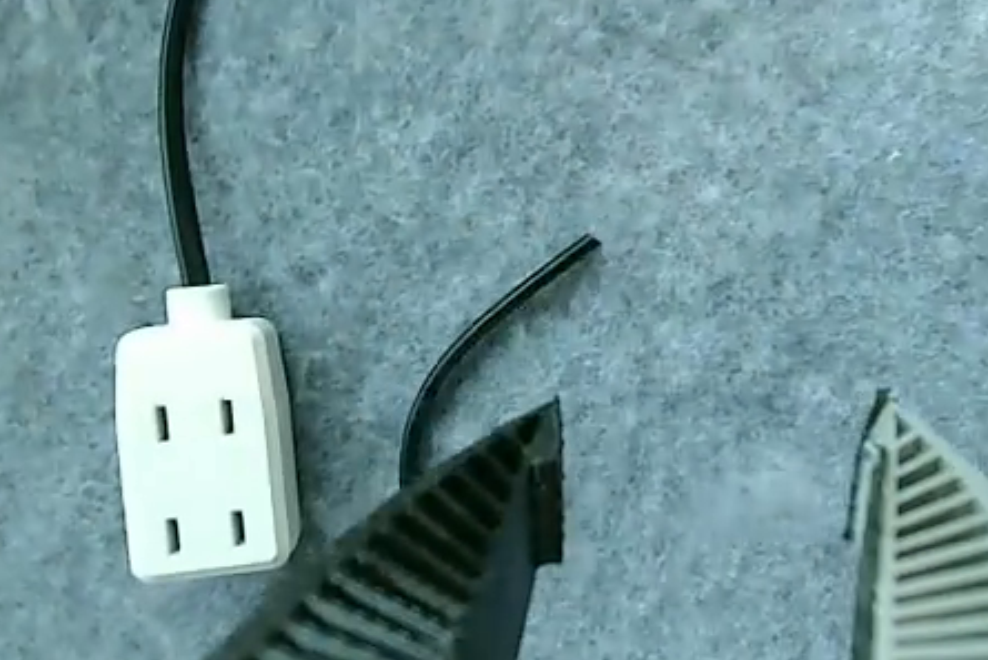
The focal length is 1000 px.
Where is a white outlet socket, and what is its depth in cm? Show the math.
Pixel: (207, 452)
Edge pixels: (190, 287), (217, 575)
Size in the image = √((217 - 190)² + (575 - 287)²) = 289 px
True size ≈ 5.6 cm
Depth = focal length · true size / size in the image = 1000 · 5.6 / 289 = 19.4 cm
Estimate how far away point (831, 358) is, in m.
0.205
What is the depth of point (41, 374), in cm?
21.5
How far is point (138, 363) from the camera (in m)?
0.193
